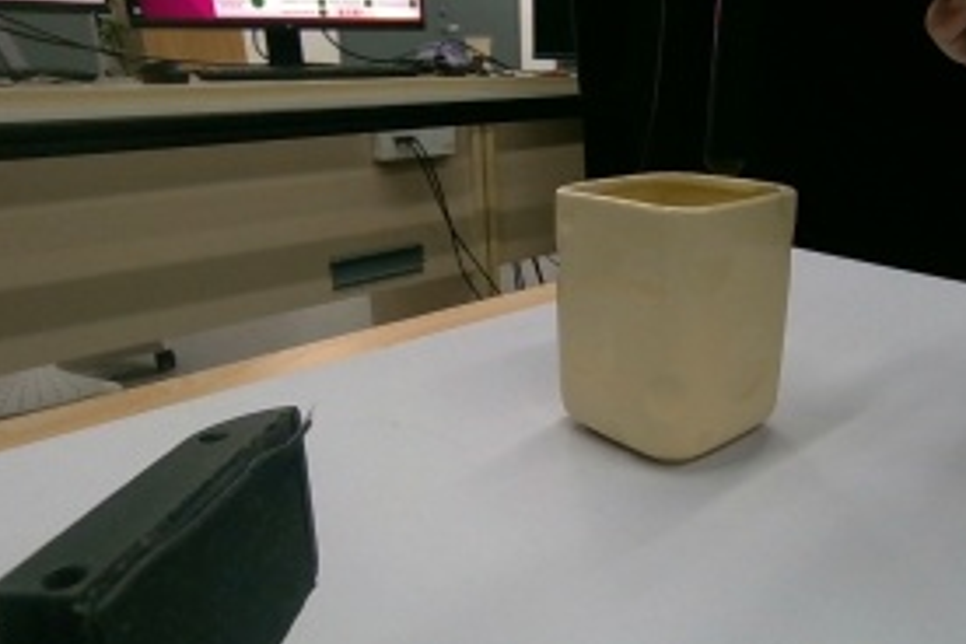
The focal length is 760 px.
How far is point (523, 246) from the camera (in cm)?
175.5
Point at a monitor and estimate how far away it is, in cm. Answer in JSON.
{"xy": [334, 8], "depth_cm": 162.9}
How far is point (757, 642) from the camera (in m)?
0.227
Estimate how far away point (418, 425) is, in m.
0.365
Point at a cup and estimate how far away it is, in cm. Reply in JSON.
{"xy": [673, 239], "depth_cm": 28.0}
